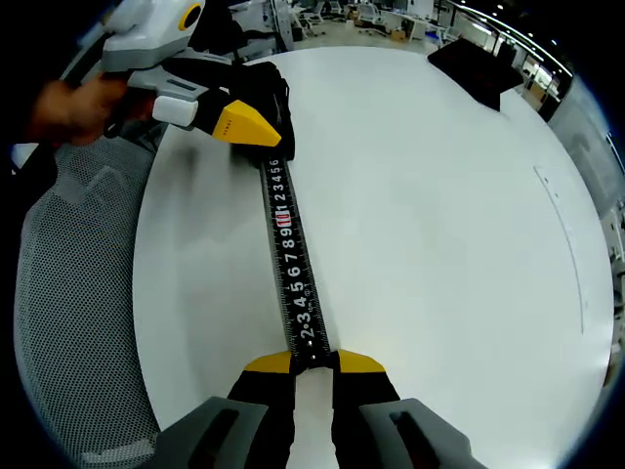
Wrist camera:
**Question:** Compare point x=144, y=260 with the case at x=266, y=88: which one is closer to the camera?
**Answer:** the case at x=266, y=88

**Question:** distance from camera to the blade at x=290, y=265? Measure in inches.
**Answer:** about 4.9 inches

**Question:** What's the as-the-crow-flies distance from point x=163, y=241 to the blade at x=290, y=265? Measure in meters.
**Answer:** about 0.144 meters

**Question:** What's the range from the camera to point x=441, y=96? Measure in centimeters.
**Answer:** about 21.8 centimeters

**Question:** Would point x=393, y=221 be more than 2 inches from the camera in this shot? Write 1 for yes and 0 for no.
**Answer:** 1

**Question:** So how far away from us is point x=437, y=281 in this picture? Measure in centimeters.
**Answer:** about 13.6 centimeters

